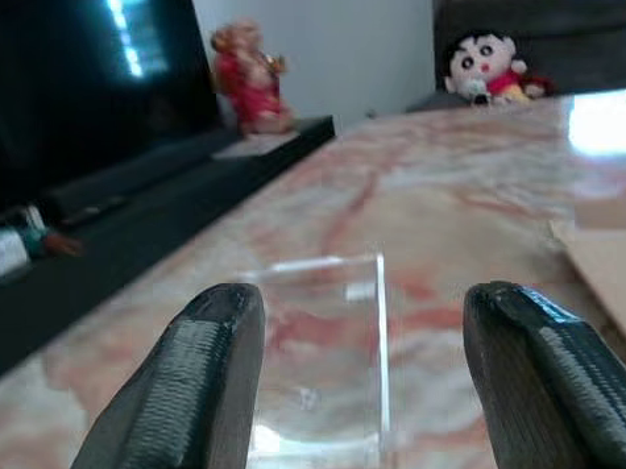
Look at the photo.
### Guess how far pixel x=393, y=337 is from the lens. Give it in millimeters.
315 mm

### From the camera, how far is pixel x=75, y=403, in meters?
0.310 m

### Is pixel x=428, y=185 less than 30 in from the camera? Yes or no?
yes

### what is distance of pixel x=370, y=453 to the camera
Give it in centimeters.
23.1 cm

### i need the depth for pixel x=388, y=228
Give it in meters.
0.484 m

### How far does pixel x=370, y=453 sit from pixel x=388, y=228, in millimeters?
276 mm

